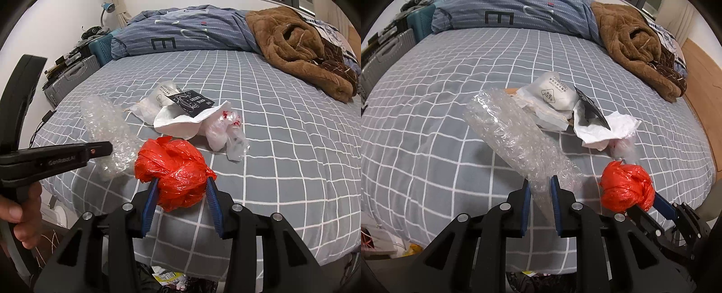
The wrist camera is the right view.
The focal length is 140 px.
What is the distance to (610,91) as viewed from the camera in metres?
0.319

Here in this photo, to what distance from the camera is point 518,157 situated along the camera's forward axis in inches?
3.87

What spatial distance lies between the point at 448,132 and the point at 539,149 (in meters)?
0.152

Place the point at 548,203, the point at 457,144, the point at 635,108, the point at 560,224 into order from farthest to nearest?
the point at 635,108 > the point at 457,144 > the point at 548,203 > the point at 560,224

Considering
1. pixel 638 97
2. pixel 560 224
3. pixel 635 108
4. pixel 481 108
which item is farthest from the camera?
pixel 638 97

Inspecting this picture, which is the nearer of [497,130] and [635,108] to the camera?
[497,130]

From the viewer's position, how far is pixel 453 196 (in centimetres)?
13.9

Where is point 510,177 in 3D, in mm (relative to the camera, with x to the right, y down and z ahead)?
(-37, 37, 169)

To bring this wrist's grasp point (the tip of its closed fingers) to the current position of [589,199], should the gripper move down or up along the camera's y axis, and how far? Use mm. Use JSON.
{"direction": "down", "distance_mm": 34}

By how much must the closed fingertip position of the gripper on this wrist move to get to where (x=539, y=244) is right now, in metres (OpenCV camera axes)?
(-0.001, 0.083, 0.009)

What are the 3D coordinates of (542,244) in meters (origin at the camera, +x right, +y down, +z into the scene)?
(0.003, 0.118, 0.141)

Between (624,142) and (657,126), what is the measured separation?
25.3 centimetres

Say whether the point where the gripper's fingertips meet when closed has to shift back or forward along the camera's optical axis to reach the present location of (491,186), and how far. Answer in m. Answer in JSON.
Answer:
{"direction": "forward", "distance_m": 0.027}

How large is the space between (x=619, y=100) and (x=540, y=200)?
1.089 feet

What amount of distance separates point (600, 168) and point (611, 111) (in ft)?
0.487

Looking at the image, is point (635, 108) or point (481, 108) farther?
point (635, 108)

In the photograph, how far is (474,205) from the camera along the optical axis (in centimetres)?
14.1

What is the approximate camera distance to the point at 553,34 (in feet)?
1.706

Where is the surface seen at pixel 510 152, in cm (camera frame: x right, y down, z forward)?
(-2.1, 0.3, 9.7)

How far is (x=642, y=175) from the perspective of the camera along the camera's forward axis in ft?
0.413

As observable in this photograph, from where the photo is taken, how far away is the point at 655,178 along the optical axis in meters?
0.208

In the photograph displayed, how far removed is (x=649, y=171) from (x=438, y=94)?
18.15 inches

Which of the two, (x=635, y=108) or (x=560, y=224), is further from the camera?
(x=635, y=108)

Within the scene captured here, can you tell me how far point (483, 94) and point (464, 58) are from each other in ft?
1.088

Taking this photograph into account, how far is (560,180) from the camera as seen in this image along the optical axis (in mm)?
129

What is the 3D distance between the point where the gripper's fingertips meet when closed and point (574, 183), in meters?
0.039

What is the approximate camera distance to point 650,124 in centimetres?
29.5
